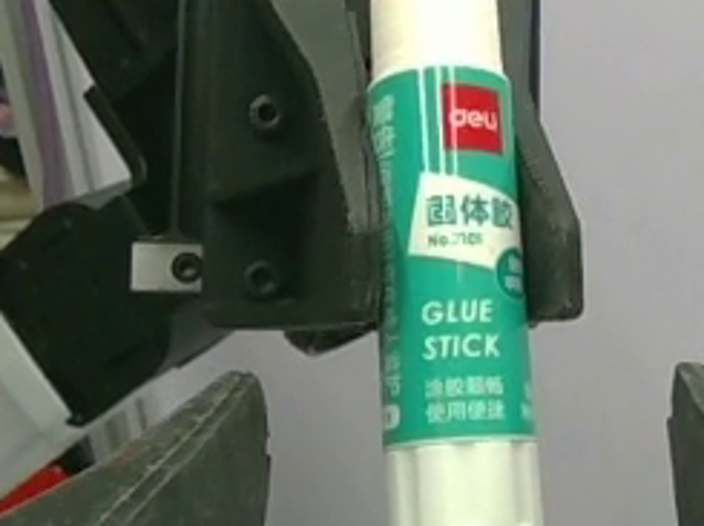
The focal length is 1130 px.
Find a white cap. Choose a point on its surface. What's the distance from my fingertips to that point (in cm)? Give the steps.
Where the fingertips would meet: at (467, 397), depth ≈ 14.9 cm
White cap: at (429, 10), depth ≈ 14.8 cm
Forward = object depth − fingertip depth = 14.8 − 14.9 = -0.1 cm
Right of the fingertips ≈ -0.5 cm
Down from the fingertips ≈ -5.1 cm
Distance = √(forward² + right² + down²) = √((-0.1)² + (-0.5)² + (-5.1)²) = 5.1 cm
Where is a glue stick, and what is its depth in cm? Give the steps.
Position in the image: (461, 455)
Edge pixels: (387, 258), (519, 248)
Apparent span = √((519 − 387)² + (258 − 248)²) = 132 px
True span ≈ 1.6 cm
Distance = focal length × true span / apparent span = 1130 × 1.6 / 132 = 13.7 cm
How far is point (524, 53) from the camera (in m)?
0.181
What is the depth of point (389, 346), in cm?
13.9
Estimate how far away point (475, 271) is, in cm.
13.7
